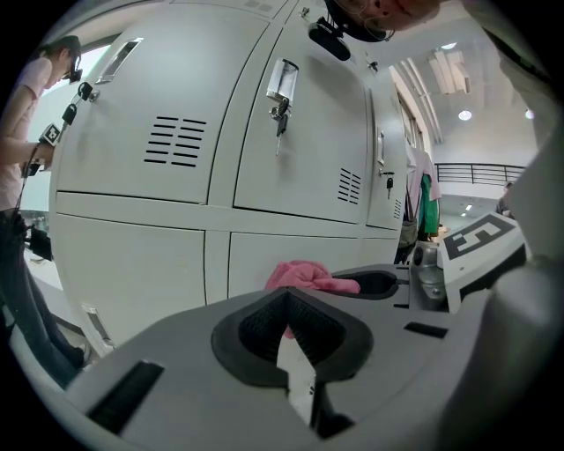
Q: Pixel (169, 141) and the cloth seen at (308, 276): distance? Use centimetres. Tell me briefly.
A: roughly 22 centimeters
Q: What's the depth to pixel (298, 228)? Use centimetres. Tell me briefly.
A: I'd estimate 21 centimeters.
Q: Roughly how far is pixel (378, 278) from pixel (308, 271) in the actual scene? Use centimetres. Tell me briefly.
A: 8 centimeters or so.
Q: What depth does the camera see pixel (308, 271) at? Use centimetres. Tell me briefly.
A: Somewhere near 14 centimeters.
Q: What depth does the camera see pixel (292, 278) at? Use centimetres. Tell me briefly.
A: About 14 centimeters from the camera.
